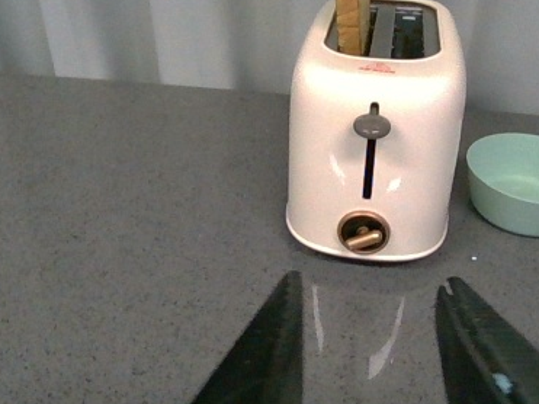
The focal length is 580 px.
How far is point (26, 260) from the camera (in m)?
0.467
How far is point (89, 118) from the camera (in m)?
0.689
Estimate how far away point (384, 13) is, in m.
0.518
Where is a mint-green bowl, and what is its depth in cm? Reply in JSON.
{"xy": [536, 185], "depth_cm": 56.9}
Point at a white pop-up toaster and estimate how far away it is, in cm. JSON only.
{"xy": [375, 119], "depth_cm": 36.7}
